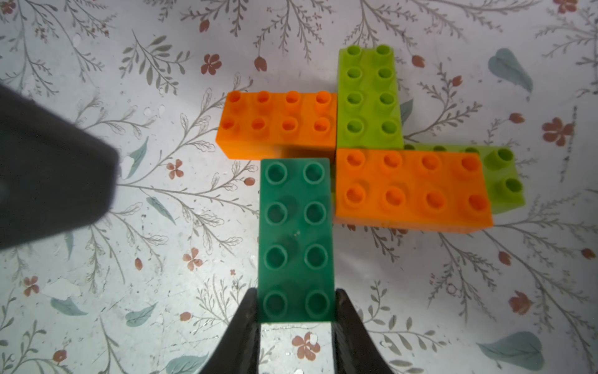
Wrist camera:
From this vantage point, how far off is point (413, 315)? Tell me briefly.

The camera is separated from point (413, 315) by 13.0 centimetres.

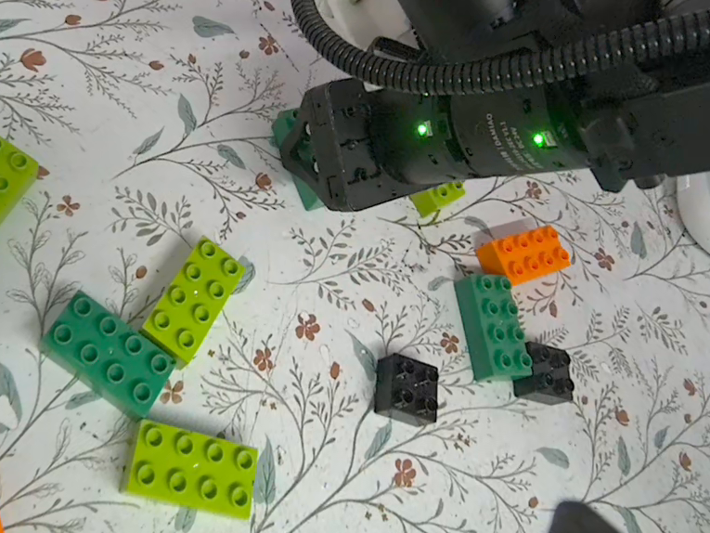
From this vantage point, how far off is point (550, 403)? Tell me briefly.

The camera is separated from point (550, 403) by 47.2 centimetres.

